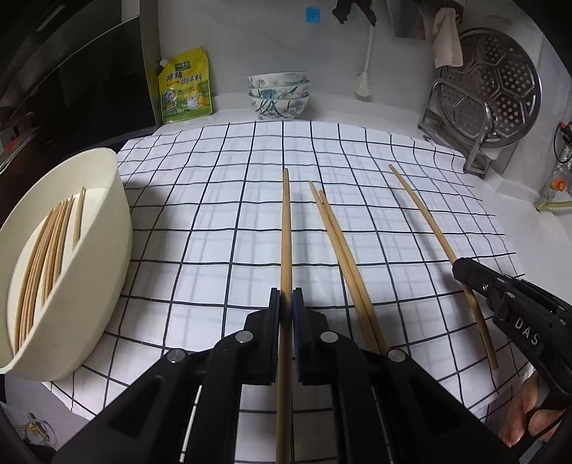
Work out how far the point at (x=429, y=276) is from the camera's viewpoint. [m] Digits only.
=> 0.180
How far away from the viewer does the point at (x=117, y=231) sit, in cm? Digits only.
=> 13.9
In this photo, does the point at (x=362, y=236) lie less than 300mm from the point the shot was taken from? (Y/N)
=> Y
